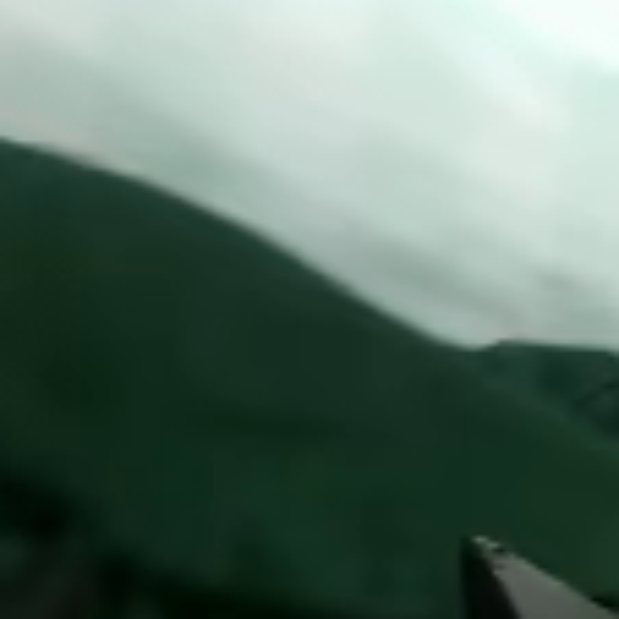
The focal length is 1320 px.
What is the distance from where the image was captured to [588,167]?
421 mm

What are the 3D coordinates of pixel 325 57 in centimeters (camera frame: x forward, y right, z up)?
(36.0, 0.4, 6.8)

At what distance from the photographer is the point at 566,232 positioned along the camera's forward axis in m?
0.412

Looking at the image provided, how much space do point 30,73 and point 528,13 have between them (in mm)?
171

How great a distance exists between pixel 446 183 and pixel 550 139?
0.047 meters

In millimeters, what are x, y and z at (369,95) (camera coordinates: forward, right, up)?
(369, 17, 59)

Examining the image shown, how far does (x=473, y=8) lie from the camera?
1.298 ft

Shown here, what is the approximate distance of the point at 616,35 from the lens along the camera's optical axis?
1.421ft

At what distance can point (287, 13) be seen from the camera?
0.354 meters

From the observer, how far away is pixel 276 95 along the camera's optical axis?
1.146 ft

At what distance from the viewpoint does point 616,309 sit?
0.423 metres

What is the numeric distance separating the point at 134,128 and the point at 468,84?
0.115 meters

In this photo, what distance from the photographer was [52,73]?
31.0cm

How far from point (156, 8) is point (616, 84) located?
17.1 centimetres

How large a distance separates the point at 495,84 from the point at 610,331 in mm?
87

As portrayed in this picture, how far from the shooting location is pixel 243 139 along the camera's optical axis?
1.122ft

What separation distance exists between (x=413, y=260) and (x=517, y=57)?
0.078m

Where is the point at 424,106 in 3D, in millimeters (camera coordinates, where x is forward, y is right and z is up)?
(380, 33, 58)
